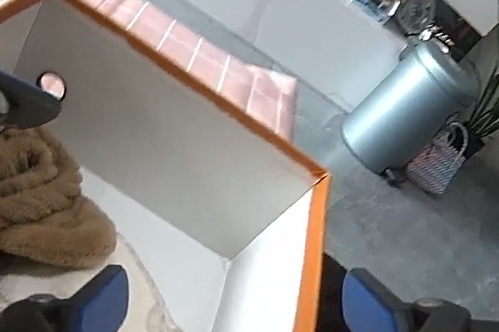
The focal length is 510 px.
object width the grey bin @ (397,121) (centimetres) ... 23.1
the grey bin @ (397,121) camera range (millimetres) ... 1453
